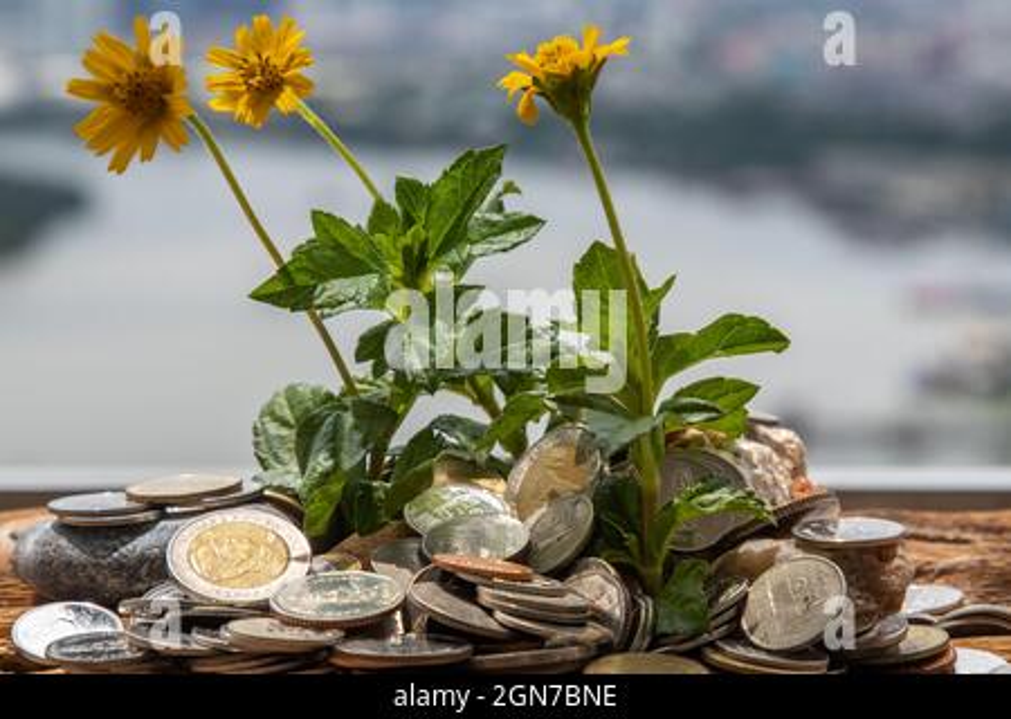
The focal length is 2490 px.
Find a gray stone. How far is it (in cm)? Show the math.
Location: (93, 560)
Edges: (14, 565), (162, 556)
Span in pixels = sqrt((162 - 14)**2 + (565 - 556)**2) = 148 px
Physical span ~ 2.9 cm
Depth = focal length * physical span / span in pixels = 2490 * 2.9 / 148 = 48.8 cm
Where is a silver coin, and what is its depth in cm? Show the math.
Location: (237, 556)
Edges: (169, 560), (311, 551)
Span in pixels = sqrt((311 - 169)**2 + (560 - 551)**2) = 142 px
Physical span ~ 2.6 cm
Depth = focal length * physical span / span in pixels = 2490 * 2.6 / 142 = 45.6 cm
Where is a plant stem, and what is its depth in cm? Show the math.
Location: (636, 322)
Edges: (587, 120), (645, 533)
Span in pixels = sqrt((645 - 587)**2 + (533 - 120)**2) = 417 px
Physical span ~ 7.5 cm
Depth = focal length * physical span / span in pixels = 2490 * 7.5 / 417 = 44.8 cm
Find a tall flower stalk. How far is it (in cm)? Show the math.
Location: (571, 102)
Edges: (558, 39), (661, 578)
Span in pixels = sqrt((661 - 558)**2 + (578 - 39)**2) = 549 px
Physical span ~ 9.5 cm
Depth = focal length * physical span / span in pixels = 2490 * 9.5 / 549 = 43.1 cm
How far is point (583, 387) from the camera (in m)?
0.450
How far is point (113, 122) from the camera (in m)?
0.461
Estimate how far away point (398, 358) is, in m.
0.471
